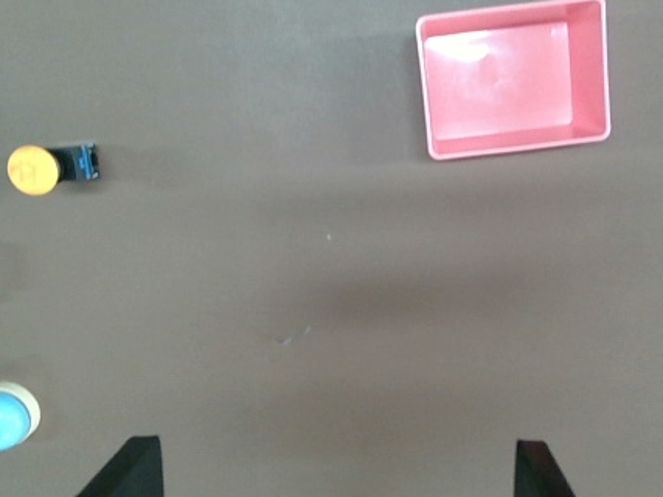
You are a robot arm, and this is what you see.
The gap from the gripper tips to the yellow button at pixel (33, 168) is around 404 mm.
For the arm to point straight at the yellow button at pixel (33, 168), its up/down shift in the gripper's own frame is 78 mm up.
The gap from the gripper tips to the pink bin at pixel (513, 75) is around 436 mm.
